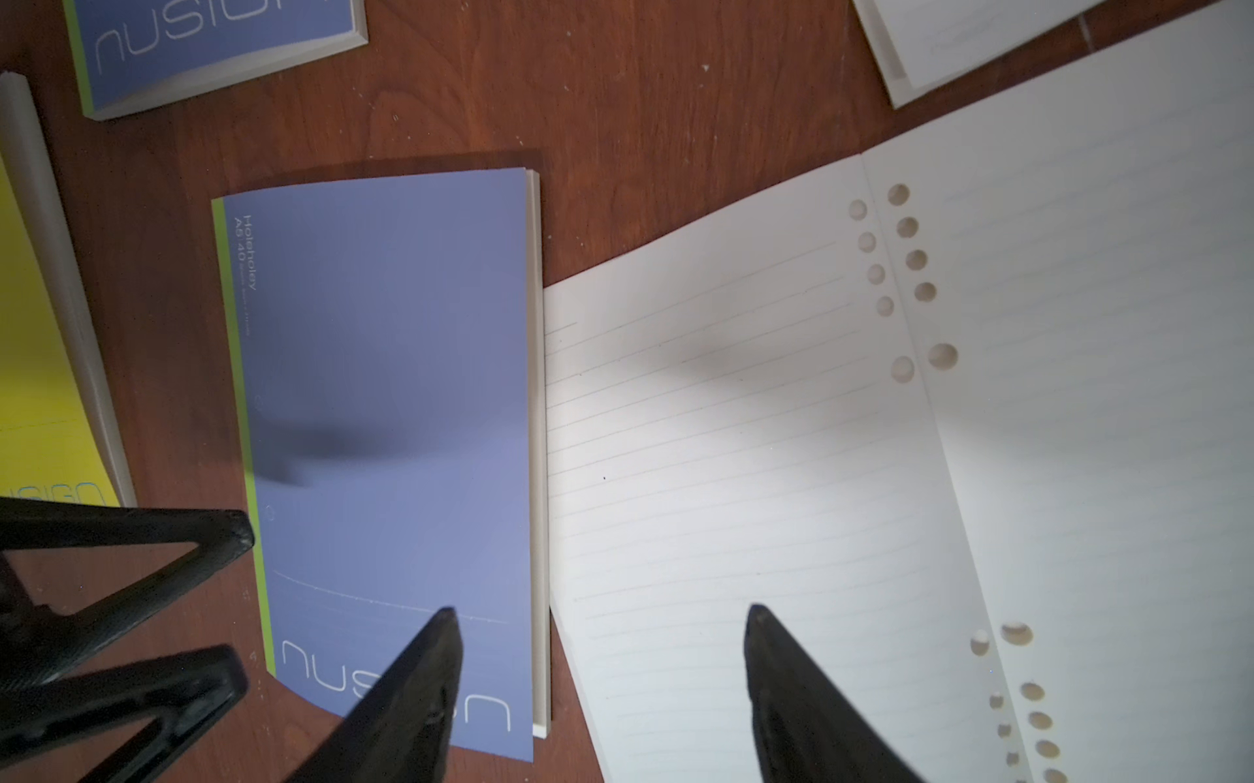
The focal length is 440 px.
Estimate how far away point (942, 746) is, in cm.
15.2
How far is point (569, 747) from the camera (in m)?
0.185
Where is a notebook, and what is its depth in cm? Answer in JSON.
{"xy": [381, 278], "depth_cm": 17.5}
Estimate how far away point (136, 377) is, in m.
0.211
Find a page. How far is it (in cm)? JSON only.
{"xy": [746, 463], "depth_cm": 15.5}
